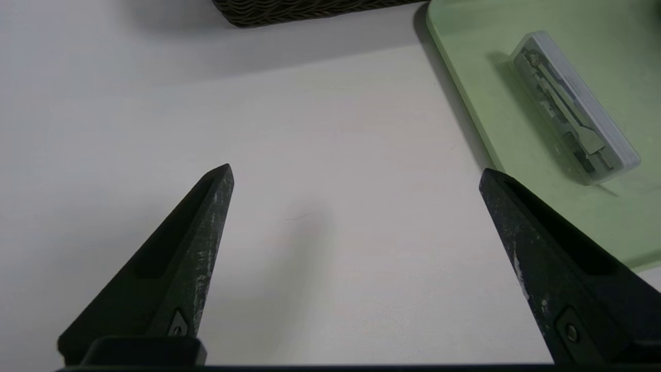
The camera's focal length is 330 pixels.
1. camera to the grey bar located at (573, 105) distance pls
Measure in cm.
23.9 centimetres
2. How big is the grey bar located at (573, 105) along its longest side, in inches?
4.8 inches
